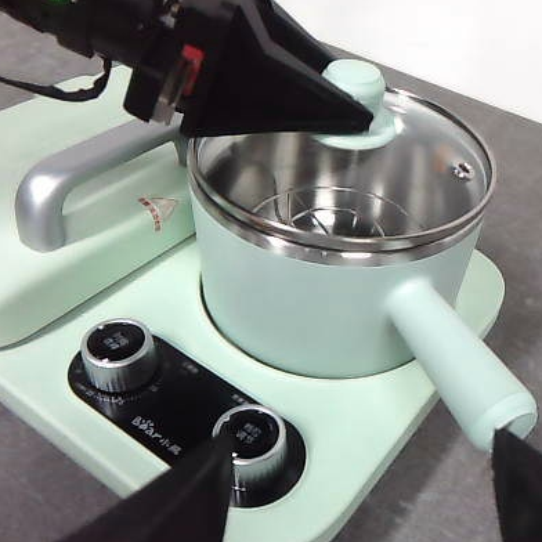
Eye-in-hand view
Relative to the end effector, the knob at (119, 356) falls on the left.
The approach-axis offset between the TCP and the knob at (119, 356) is 16.8 centimeters.
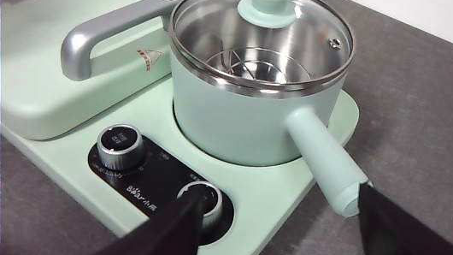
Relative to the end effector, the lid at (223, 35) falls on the left.
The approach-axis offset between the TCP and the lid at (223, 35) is 26.1 centimeters.
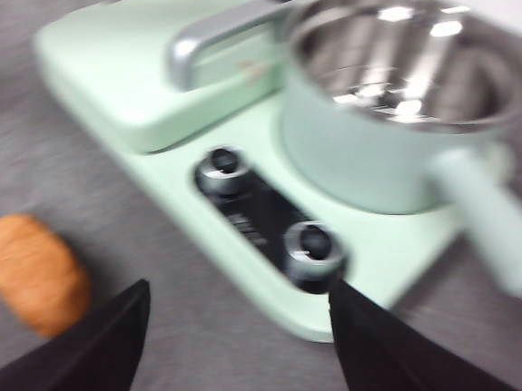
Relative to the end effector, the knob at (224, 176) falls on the left.
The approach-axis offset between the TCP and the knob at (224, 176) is 16.2 centimeters.
